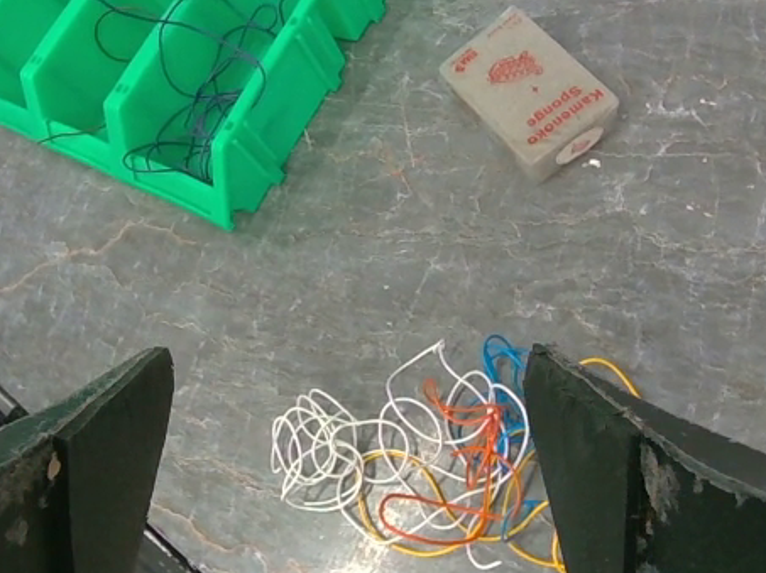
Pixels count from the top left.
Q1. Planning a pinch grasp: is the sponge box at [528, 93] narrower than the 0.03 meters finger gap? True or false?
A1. false

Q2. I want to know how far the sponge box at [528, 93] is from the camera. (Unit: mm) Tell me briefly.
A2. From the viewpoint of this photo, the sponge box at [528, 93] is 424 millimeters away.

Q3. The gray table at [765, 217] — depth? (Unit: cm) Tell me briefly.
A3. Looking through the camera, the gray table at [765, 217] is about 36.9 centimeters away.

